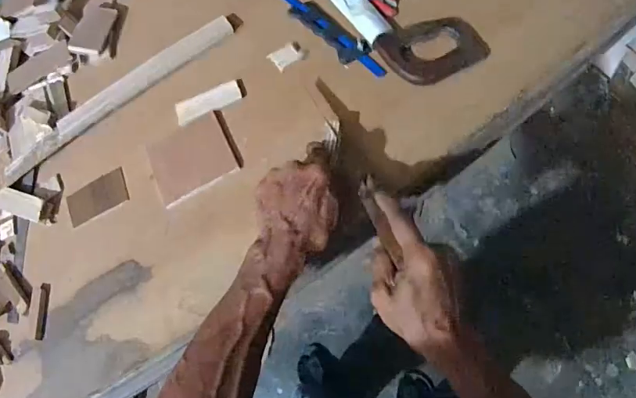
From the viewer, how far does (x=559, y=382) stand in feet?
3.832

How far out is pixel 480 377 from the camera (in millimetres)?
361

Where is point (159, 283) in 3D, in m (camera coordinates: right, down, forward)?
(-0.179, 0.099, 0.521)

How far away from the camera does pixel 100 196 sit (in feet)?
1.837

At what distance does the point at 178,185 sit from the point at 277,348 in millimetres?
935

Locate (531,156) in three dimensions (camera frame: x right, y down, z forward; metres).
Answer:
(0.654, -0.118, 1.369)

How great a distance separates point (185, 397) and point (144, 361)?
0.193 m

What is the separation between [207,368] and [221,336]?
30 millimetres

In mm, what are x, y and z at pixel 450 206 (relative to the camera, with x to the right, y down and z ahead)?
(378, 26, 1348)

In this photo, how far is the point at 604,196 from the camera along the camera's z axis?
4.263 feet

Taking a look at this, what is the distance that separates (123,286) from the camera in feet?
1.716

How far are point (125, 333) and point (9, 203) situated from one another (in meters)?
0.249

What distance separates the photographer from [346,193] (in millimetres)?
519

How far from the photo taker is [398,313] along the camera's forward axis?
391 millimetres

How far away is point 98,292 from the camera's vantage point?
20.55 inches

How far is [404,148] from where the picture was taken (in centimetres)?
52.5
